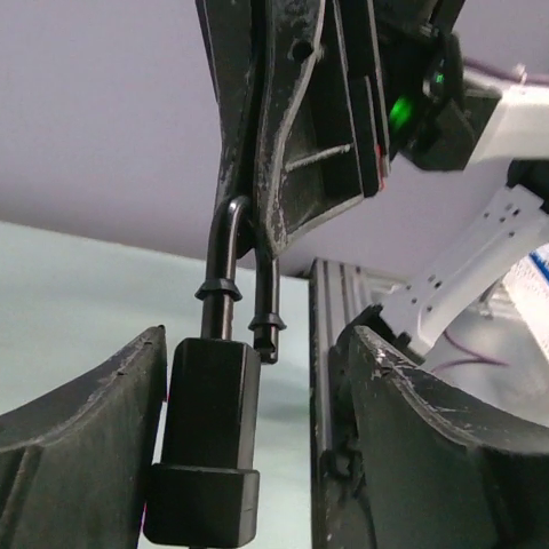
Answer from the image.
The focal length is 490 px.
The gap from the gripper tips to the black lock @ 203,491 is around 4.9 centimeters.
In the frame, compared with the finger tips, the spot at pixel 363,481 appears lower.
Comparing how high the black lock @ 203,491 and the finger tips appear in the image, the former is lower.
